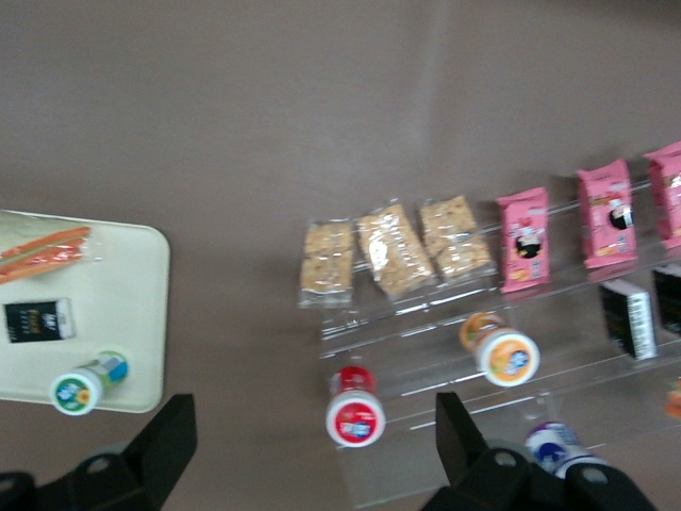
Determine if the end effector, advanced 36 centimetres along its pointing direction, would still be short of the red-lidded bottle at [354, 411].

nope

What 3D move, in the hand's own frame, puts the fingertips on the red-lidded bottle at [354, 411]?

It's 1.8 centimetres to the right, 13.1 centimetres down and 23.4 centimetres forward.

